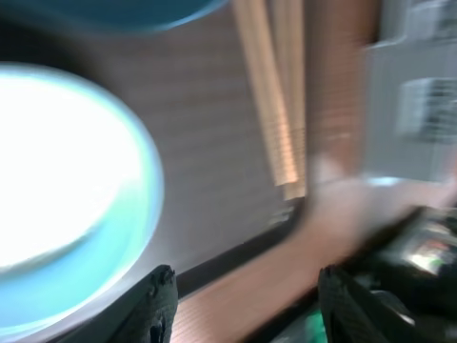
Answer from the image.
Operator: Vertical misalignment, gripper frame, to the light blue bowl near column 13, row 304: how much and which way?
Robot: Down 5.5 centimeters
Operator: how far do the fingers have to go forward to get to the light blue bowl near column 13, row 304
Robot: 3.8 centimeters
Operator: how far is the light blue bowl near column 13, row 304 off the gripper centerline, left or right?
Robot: Left 11.6 centimeters
